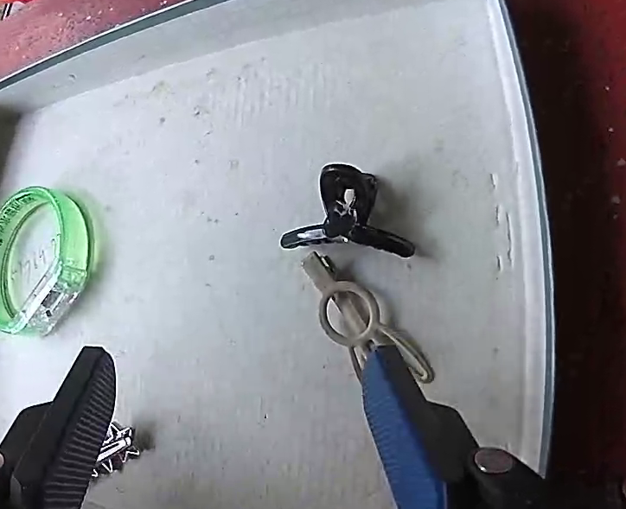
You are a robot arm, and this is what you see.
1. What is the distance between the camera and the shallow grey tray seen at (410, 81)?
185 mm
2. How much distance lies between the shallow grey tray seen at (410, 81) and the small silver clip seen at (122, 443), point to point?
179 mm
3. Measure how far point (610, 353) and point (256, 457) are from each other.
123 mm
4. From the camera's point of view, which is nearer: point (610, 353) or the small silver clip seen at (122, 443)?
Point (610, 353)
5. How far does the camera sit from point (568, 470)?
140 mm
